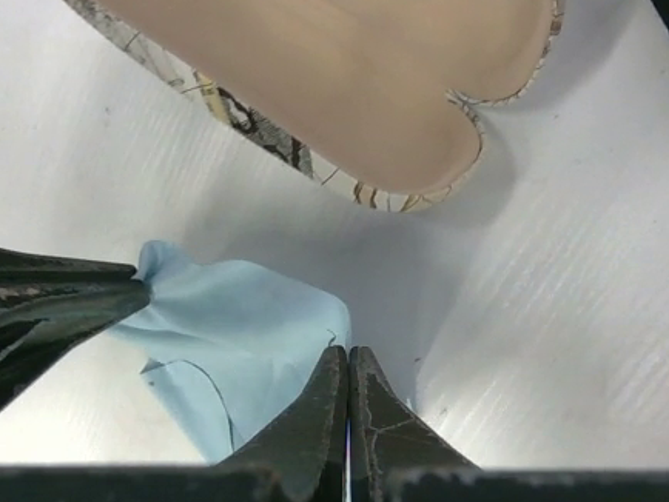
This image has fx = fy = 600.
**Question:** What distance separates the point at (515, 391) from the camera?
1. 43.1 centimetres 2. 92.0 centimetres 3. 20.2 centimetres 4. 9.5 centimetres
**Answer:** 3

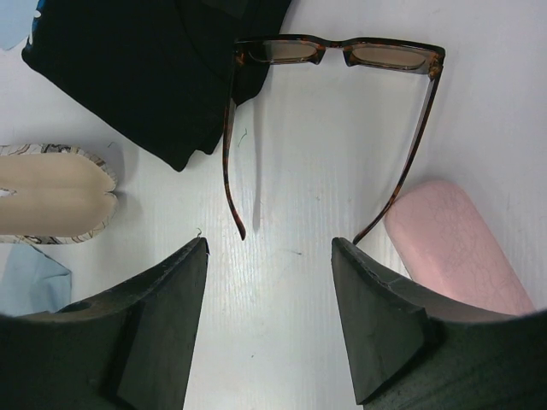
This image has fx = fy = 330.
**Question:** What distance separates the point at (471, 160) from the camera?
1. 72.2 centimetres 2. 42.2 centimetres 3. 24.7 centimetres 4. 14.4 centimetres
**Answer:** 3

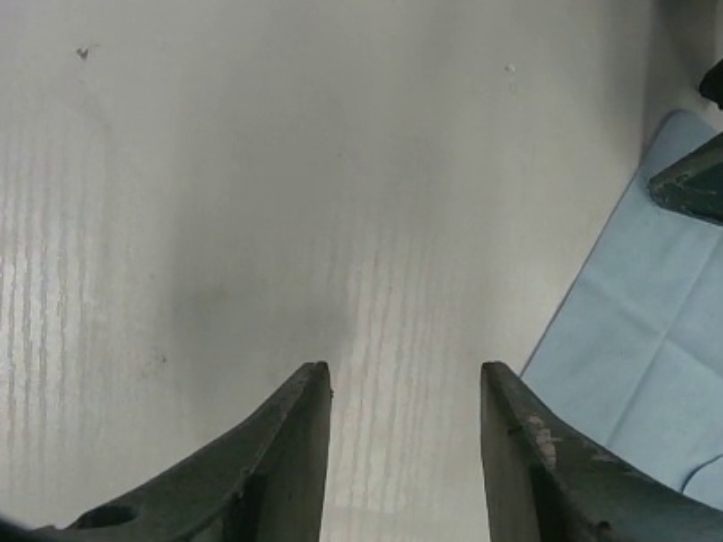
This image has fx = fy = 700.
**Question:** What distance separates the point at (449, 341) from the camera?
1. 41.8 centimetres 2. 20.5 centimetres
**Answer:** 2

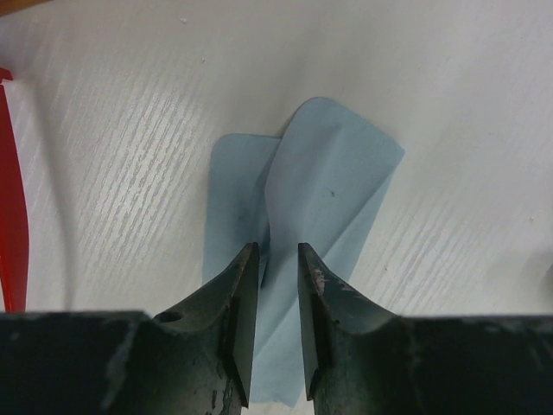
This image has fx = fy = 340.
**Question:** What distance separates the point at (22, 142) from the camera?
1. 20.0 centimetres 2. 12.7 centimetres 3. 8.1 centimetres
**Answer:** 2

